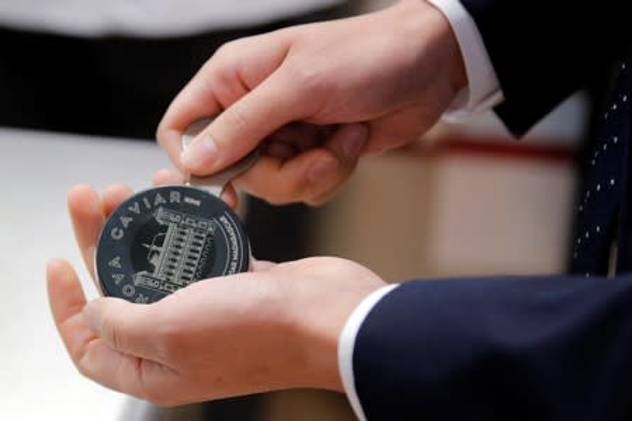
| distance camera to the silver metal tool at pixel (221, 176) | 0.780 m |
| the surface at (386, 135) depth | 0.858 m |
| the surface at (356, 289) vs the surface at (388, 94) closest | The surface at (356, 289) |
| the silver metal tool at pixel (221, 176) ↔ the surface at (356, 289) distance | 0.158 m |
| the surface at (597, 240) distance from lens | 0.709 m |
